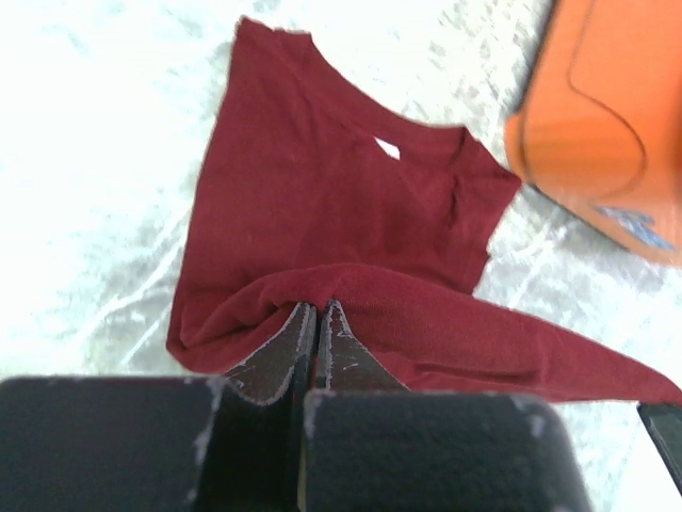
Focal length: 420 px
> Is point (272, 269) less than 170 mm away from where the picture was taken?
no
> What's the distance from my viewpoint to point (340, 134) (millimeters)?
301 mm
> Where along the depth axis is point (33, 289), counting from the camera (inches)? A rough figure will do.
9 in
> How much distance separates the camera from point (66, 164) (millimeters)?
232 mm
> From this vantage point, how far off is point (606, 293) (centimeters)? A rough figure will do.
53 cm
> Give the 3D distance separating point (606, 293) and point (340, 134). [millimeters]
435 mm
